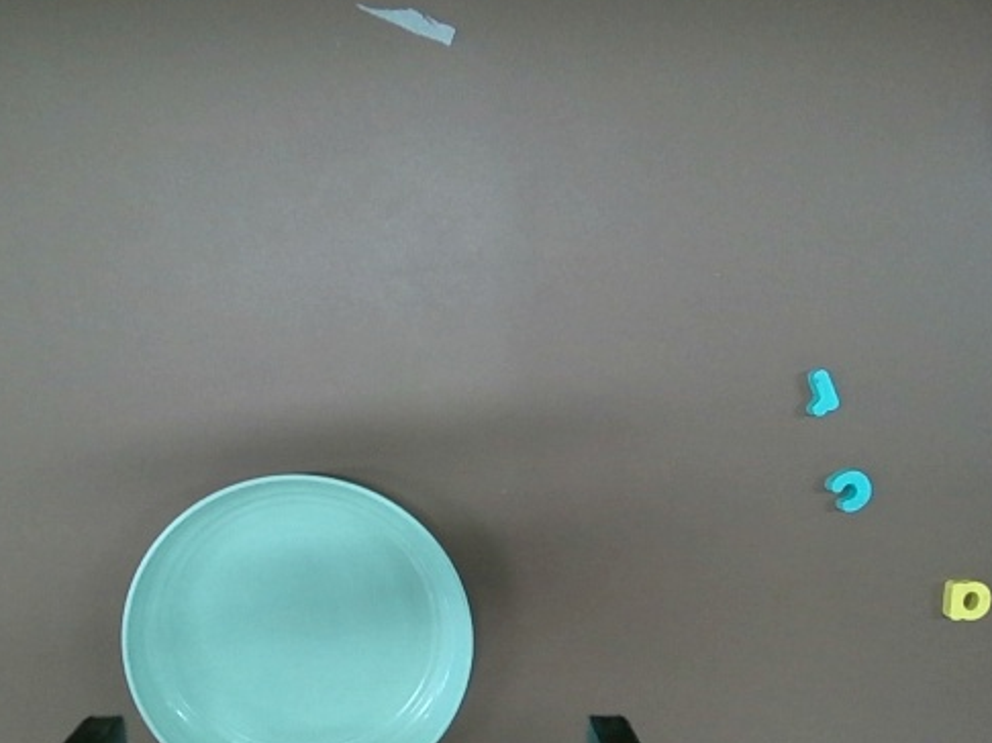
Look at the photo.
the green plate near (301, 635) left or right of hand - left
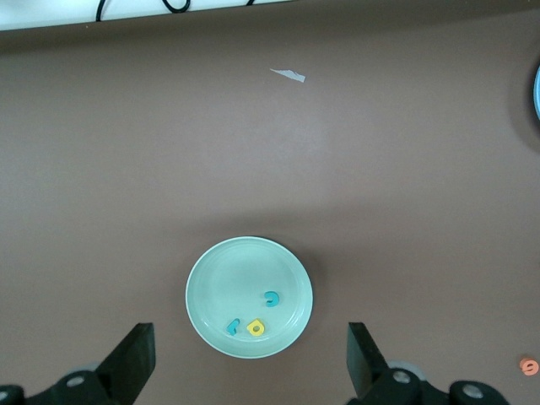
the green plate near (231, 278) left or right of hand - left
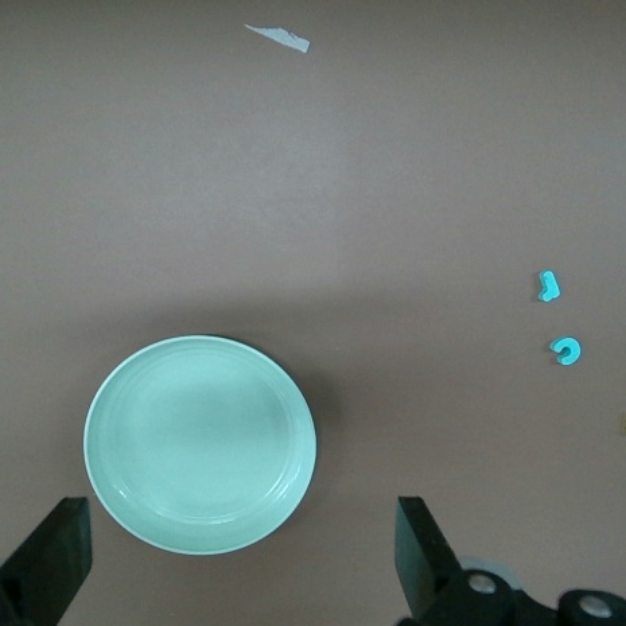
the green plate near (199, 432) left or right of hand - left
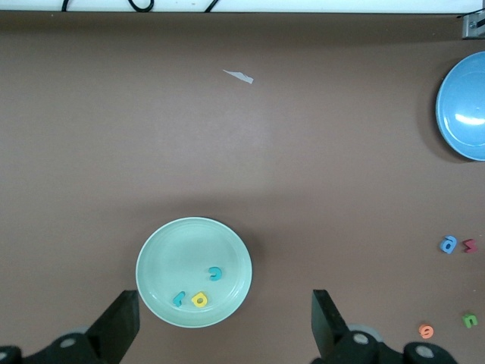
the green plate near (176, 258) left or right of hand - left
